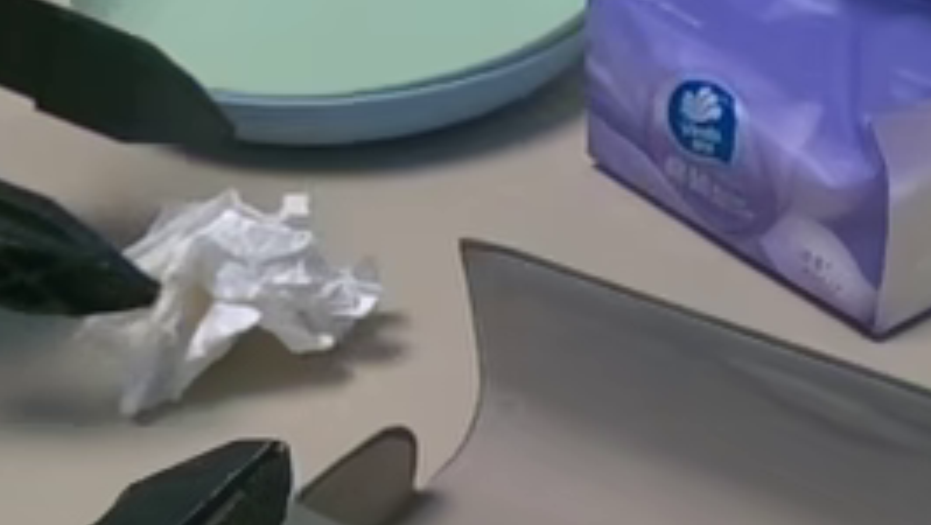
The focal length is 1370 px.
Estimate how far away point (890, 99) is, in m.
0.320
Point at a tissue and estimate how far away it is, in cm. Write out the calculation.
Position in the image: (236, 267)
Opposite edges: (87, 334), (321, 252)
Size in pixels = √((321 - 87)² + (334 - 252)²) = 248 px
True size ≈ 5.7 cm
Depth = focal length × true size / size in pixels = 1370 × 5.7 / 248 = 31.5 cm
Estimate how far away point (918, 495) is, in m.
0.245
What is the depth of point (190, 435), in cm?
31.5
